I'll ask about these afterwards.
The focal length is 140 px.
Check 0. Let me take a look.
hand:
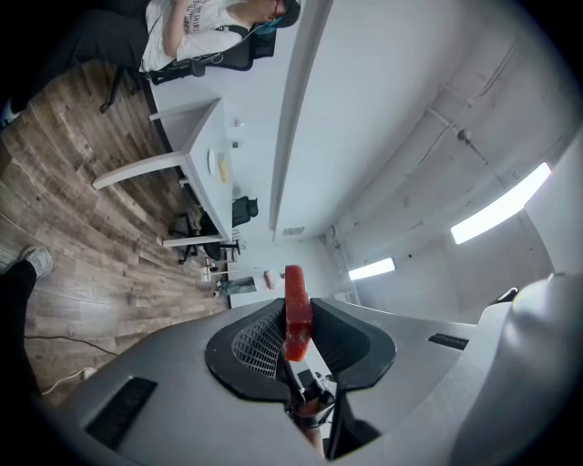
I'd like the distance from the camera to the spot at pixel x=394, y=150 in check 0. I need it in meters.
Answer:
1.59 metres.
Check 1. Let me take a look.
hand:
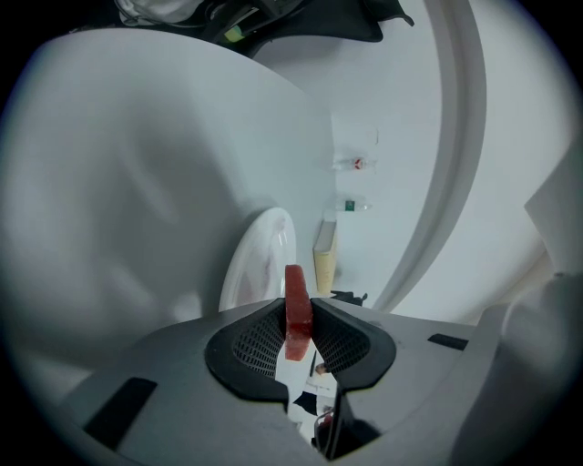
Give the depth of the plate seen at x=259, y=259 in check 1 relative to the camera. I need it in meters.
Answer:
0.12 metres.
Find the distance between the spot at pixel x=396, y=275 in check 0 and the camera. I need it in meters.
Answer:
2.17 metres.
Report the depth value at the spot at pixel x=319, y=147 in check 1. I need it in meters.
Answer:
0.35 metres.
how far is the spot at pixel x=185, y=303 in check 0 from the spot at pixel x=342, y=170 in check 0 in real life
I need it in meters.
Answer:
2.78 metres.
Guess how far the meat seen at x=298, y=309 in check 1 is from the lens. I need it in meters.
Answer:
0.09 metres.
